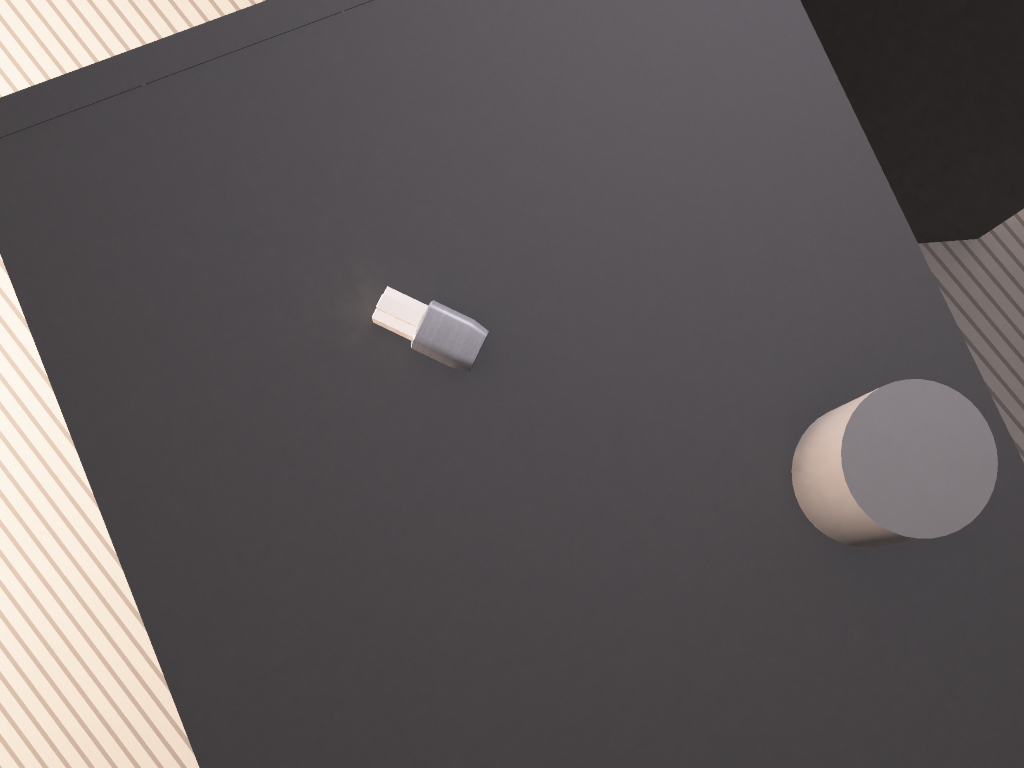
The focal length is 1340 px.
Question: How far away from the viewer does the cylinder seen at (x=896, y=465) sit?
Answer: Around 393 mm.

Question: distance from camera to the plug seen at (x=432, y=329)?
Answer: Around 431 mm.

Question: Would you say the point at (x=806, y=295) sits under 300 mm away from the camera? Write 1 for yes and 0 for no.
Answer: 0

